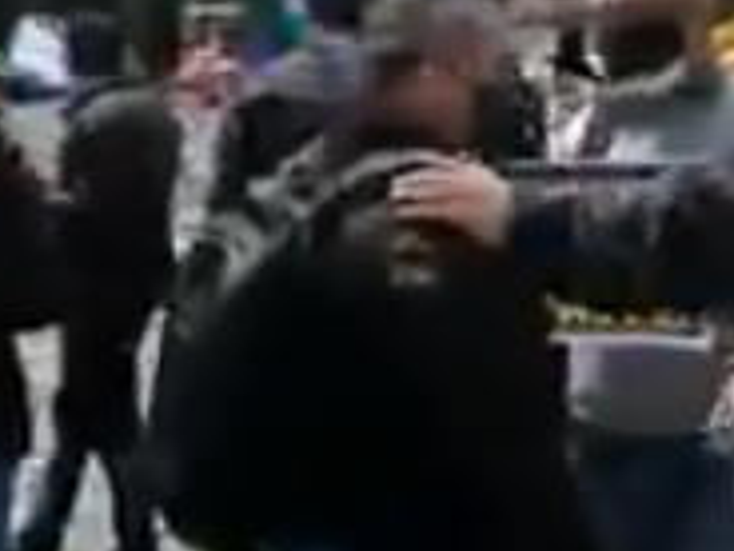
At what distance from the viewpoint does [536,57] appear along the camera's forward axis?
8929mm

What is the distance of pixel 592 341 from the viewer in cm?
642

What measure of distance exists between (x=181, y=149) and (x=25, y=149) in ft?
9.99

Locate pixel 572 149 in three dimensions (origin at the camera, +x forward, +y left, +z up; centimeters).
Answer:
(654, -35, 21)

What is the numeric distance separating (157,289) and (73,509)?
1.07m

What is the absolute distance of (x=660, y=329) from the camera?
636 centimetres

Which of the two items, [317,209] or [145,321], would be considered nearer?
[317,209]

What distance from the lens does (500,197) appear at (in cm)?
515

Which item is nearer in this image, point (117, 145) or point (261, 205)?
point (261, 205)

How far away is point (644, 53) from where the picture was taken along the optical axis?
249 inches

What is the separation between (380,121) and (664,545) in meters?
1.39

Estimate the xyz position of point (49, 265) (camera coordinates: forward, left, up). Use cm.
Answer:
(795, 65, 2)

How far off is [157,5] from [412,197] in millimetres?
35504

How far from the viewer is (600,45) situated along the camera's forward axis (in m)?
6.48

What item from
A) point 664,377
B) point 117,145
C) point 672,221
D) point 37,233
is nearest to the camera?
point 672,221

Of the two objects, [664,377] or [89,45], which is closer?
[664,377]

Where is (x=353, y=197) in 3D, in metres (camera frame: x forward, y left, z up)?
(5.30, 0.02, 0.11)

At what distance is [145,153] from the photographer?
10678mm

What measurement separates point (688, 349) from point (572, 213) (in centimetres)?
140

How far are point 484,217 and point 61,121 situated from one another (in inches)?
234

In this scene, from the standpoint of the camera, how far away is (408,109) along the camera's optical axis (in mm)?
5429

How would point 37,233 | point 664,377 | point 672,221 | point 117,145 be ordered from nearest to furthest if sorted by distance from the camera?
1. point 672,221
2. point 664,377
3. point 37,233
4. point 117,145

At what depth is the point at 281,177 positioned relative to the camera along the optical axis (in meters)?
5.68
